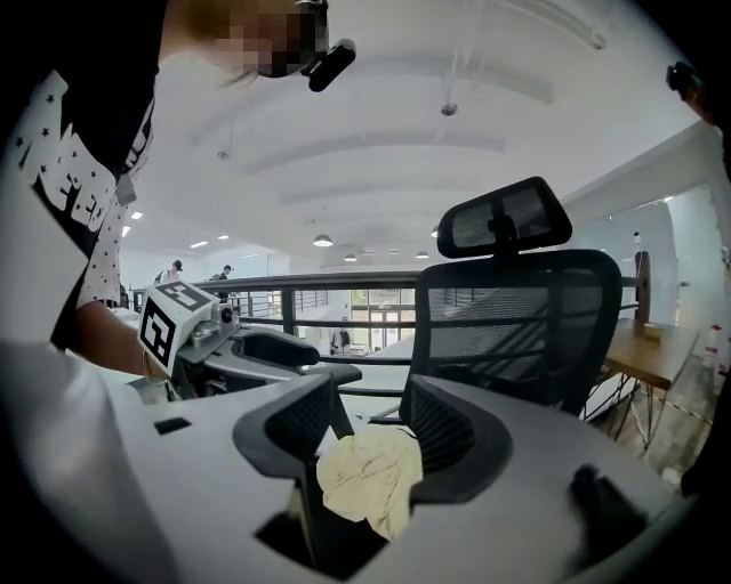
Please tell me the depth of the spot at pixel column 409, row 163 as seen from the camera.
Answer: The spot at pixel column 409, row 163 sits 311.5 centimetres from the camera.
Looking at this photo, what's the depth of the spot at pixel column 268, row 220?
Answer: The spot at pixel column 268, row 220 sits 426.3 centimetres from the camera.
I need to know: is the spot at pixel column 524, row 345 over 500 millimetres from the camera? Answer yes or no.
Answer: no
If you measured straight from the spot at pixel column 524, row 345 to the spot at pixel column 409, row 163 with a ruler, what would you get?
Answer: A string stretched from the spot at pixel column 524, row 345 to the spot at pixel column 409, row 163 would measure 403.3 centimetres.
